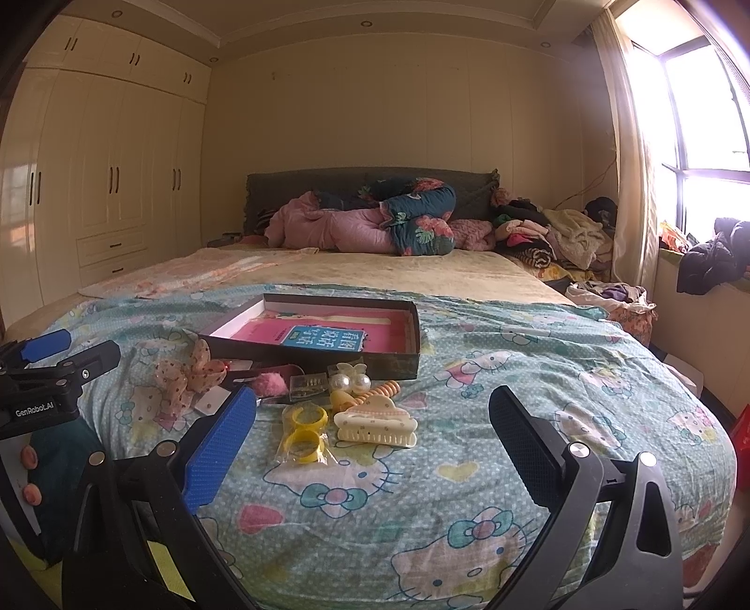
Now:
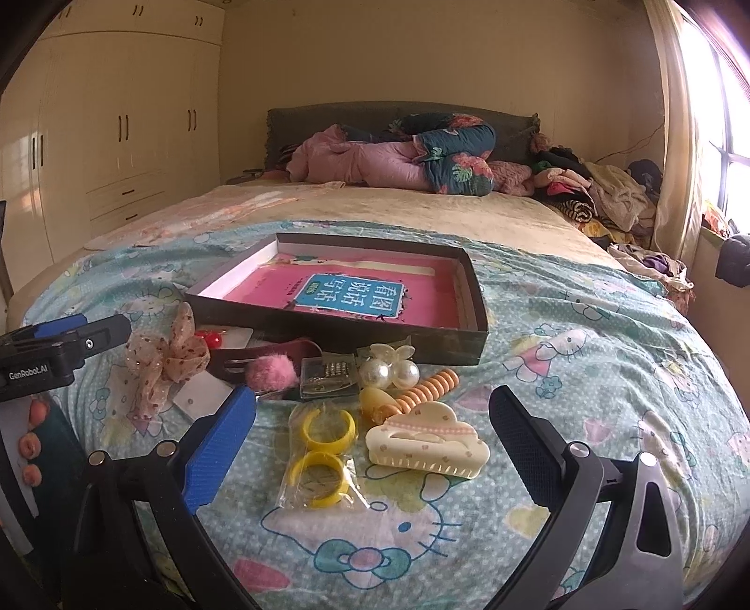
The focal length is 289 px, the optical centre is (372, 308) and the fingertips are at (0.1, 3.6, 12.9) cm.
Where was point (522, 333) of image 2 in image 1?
[455, 358]
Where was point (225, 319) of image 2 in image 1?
[231, 354]
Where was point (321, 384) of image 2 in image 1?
[303, 391]
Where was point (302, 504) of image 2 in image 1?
[291, 463]
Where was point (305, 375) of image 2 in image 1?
[293, 386]
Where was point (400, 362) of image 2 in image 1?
[357, 375]
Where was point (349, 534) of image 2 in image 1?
[324, 480]
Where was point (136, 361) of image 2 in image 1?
[163, 379]
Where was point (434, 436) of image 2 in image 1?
[379, 417]
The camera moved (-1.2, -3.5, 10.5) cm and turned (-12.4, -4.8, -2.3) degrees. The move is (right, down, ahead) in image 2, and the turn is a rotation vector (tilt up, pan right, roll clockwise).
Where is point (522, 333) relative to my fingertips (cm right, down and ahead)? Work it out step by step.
Same point in image 1: (455, 358)
Lens distortion: too large to triangulate
Estimated depth ≈ 27.5 cm
Right of the camera ≈ 15.9 cm
Down from the camera ≈ 2.7 cm
From the fingertips = (right, down, depth) - fingertips = (15.9, 2.7, 27.5) - (0.1, 3.6, 12.9) = (15.8, -0.9, 14.6) cm
Between the fingers? no
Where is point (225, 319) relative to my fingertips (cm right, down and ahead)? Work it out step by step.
Same point in image 1: (231, 354)
Lens distortion: too large to triangulate
Estimated depth ≈ 25.7 cm
Right of the camera ≈ -14.4 cm
Down from the camera ≈ 1.1 cm
From the fingertips = (right, down, depth) - fingertips = (-14.4, 1.1, 25.7) - (0.1, 3.6, 12.9) = (-14.5, -2.5, 12.8) cm
Between the fingers? no
